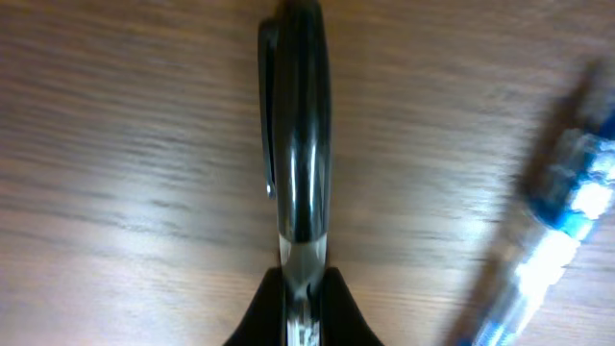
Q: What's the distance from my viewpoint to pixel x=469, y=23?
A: Depth: 0.065 m.
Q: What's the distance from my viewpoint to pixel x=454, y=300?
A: Depth: 0.109 m.
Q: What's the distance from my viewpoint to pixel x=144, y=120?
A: Depth: 0.077 m.
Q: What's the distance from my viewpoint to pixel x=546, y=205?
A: Depth: 0.082 m.
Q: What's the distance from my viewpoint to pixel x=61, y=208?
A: Depth: 0.091 m.
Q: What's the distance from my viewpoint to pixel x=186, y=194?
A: Depth: 0.088 m.
